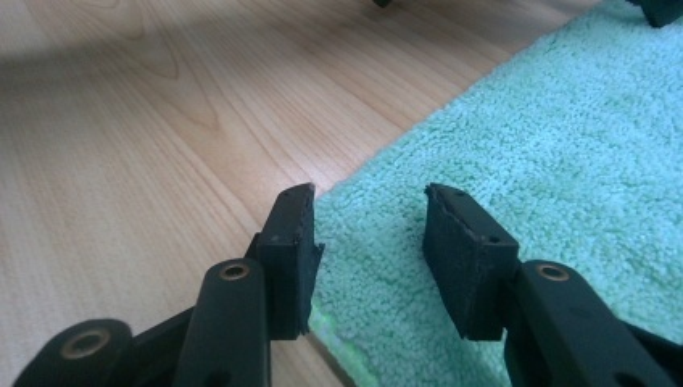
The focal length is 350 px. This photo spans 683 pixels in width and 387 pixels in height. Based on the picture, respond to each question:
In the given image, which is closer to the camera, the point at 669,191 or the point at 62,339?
the point at 62,339

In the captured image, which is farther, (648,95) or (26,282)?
(648,95)

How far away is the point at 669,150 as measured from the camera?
13.0 cm

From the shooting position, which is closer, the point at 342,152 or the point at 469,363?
the point at 469,363

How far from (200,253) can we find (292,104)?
7.2 cm

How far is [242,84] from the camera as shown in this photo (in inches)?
6.11

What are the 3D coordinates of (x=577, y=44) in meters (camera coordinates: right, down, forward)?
(0.114, -0.072, 0.167)

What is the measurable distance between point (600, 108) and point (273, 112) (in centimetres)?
13.5

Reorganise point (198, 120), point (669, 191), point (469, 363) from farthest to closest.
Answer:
point (198, 120) → point (669, 191) → point (469, 363)

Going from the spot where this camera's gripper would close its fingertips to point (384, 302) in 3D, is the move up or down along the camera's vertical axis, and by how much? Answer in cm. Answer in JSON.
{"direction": "down", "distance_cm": 2.0}

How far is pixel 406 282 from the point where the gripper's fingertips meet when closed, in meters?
0.030

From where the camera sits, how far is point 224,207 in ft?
0.398

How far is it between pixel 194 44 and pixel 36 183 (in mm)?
91

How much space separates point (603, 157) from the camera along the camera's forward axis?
0.379 feet

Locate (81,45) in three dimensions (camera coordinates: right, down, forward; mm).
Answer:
(-128, -73, 171)

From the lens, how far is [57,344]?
0.052 m

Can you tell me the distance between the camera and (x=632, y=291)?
0.284ft

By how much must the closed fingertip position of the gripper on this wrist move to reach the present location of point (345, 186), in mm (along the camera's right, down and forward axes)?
(-7, -9, 6)

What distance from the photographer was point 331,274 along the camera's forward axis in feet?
0.297

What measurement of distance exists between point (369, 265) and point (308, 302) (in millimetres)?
20

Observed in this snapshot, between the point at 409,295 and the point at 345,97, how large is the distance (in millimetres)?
93

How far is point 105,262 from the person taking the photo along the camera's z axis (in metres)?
0.111

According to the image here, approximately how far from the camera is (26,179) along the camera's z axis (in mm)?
128

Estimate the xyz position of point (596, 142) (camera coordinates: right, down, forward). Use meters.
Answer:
(0.090, -0.018, 0.123)

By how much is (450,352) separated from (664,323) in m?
0.052

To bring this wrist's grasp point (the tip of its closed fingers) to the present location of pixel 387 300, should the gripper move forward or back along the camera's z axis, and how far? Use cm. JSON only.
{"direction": "back", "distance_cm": 2.6}

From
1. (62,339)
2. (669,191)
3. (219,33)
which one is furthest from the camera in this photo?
(219,33)
